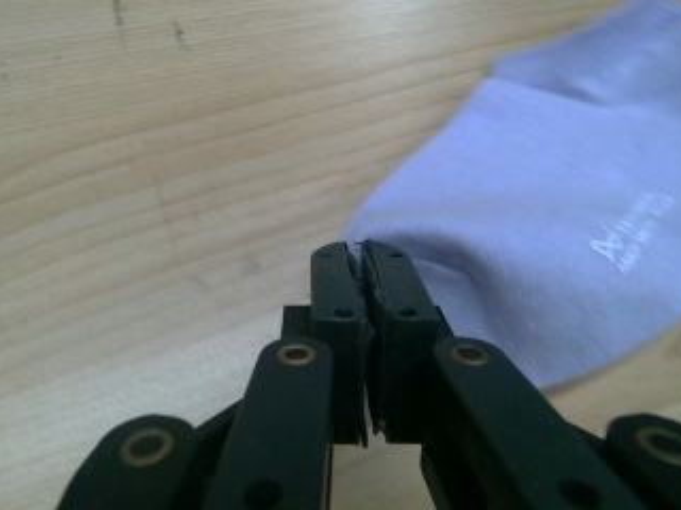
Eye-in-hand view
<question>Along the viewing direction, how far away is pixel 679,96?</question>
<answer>The camera is 16.5 cm from pixel 679,96.</answer>
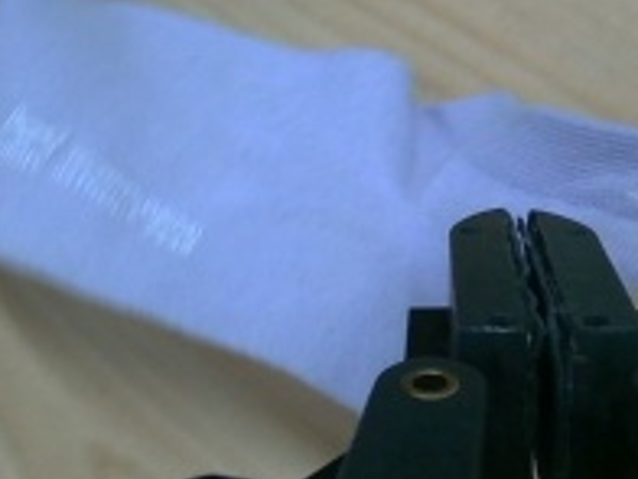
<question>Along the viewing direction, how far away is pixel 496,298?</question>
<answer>The camera is 8.1 cm from pixel 496,298.</answer>
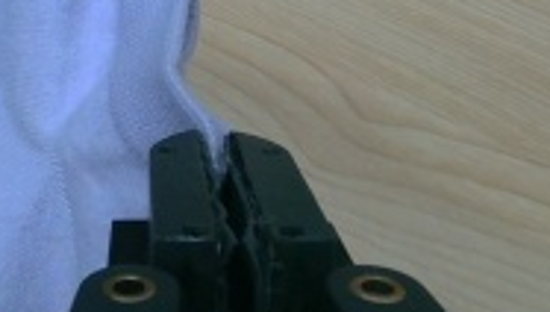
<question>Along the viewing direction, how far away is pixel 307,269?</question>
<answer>The camera is 7.9 cm from pixel 307,269.</answer>
